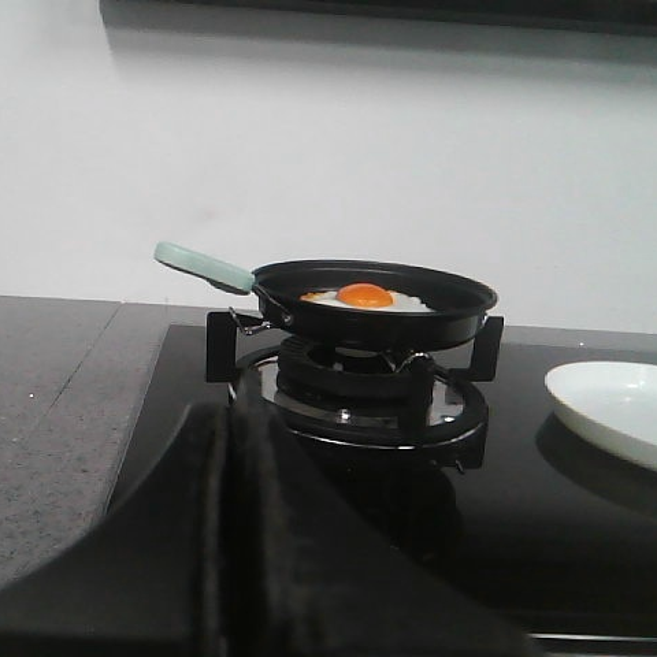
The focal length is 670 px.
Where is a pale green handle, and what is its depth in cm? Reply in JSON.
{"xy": [203, 266], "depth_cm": 38.1}
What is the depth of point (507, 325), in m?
0.748
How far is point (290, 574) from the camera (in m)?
0.067
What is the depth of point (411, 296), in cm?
50.2
